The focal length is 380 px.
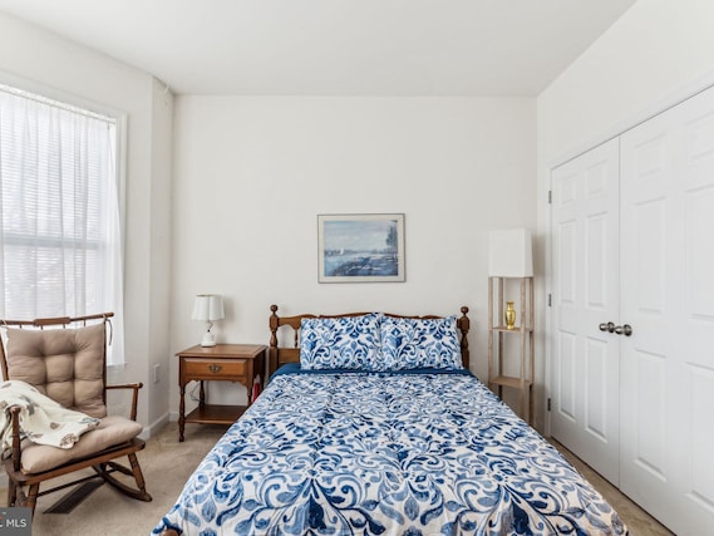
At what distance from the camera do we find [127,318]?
3018 mm

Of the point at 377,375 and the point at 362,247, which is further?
the point at 362,247

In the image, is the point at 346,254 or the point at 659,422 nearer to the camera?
the point at 659,422

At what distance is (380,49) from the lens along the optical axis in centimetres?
277

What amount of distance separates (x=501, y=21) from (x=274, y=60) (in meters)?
1.62

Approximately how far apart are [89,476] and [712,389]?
3.52 m

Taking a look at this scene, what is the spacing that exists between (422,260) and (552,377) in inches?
57.0

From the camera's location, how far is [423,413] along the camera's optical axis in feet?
6.72

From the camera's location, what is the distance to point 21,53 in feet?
8.06

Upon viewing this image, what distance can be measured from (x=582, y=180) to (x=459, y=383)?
1.74 m

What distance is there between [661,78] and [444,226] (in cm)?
174

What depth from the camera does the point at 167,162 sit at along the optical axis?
3.40m

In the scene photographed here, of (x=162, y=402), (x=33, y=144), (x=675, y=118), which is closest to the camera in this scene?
(x=675, y=118)

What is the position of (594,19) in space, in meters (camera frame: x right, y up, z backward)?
(1.49, 1.57, -2.46)

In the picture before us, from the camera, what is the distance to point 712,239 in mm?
1870

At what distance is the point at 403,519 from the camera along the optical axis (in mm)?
1305

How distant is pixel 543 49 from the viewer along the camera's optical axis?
2.79 m

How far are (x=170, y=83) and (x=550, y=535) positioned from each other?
3882 mm

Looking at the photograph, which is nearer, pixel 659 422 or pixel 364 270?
pixel 659 422

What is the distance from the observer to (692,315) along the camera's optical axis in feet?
6.45

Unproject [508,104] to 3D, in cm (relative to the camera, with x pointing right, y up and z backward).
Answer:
(138, 148, -352)

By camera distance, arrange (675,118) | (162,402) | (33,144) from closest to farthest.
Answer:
(675,118) → (33,144) → (162,402)

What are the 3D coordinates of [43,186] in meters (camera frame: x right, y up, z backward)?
(-2.12, 0.55, -2.52)
